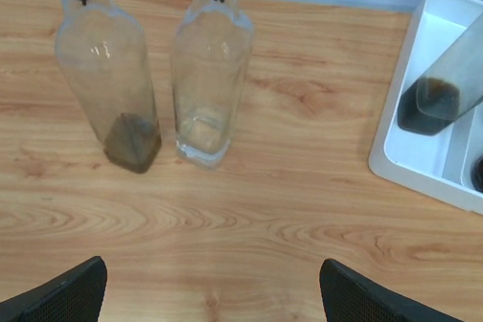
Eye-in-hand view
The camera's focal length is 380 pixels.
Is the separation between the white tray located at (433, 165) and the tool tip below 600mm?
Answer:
yep
